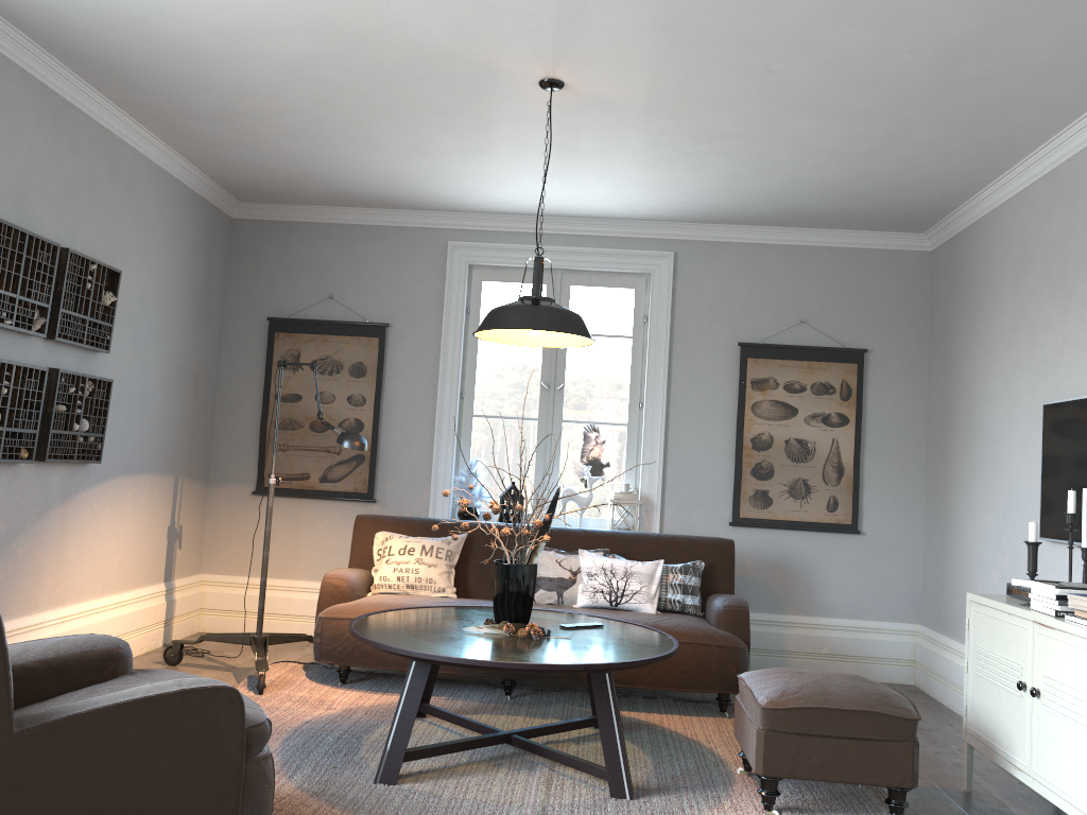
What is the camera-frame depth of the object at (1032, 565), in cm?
340.1
